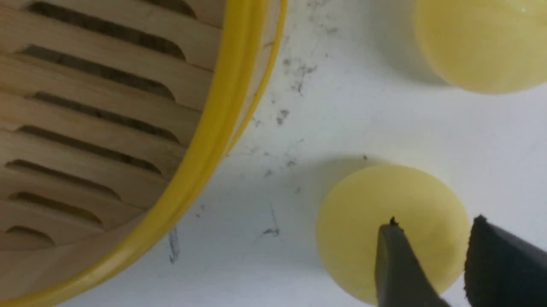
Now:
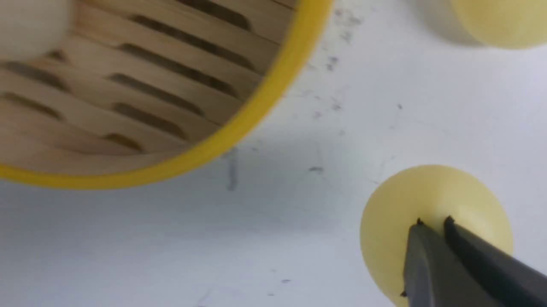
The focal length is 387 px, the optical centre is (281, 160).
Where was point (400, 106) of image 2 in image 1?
[360, 157]
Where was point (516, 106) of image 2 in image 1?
[497, 147]
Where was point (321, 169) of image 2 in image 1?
[277, 231]
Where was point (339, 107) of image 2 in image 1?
[294, 163]
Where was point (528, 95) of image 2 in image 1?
[511, 134]
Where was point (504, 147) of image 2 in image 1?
[488, 193]
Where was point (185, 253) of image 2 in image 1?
out of view
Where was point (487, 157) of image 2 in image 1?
[468, 205]
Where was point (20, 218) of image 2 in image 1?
out of view
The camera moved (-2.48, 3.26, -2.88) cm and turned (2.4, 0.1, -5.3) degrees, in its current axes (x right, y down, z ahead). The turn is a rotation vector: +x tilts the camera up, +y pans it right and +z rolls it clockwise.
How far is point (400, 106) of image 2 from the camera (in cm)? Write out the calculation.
Same point in image 1: (360, 157)
Lens distortion: small
With the camera's turn undone = (360, 157) rotated by (-2.4, -0.1, 5.3) degrees = (359, 180)
Parallax in y = 180 - 106 = 74 px
Pixels from centre = 180 - 160 = 20 px
Depth = (focal length * move down - pixels from centre * move ahead) / parallax = (387 * 3.26 - 20 * (-2.88)) / 74 = (1261.62 - (-57.6)) / 74 = 1319.22 / 74 = 17.8 cm
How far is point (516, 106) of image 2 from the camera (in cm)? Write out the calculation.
Same point in image 1: (497, 147)
Lens distortion: small
With the camera's turn undone = (497, 147) rotated by (-2.4, -0.1, 5.3) degrees = (496, 183)
Parallax in y = 183 - 106 = 77 px
Pixels from centre = 183 - 160 = 23 px
Depth = (focal length * move down - pixels from centre * move ahead) / parallax = (387 * 3.26 - 23 * (-2.88)) / 77 = (1261.62 - (-66.24)) / 77 = 1327.86 / 77 = 17.2 cm
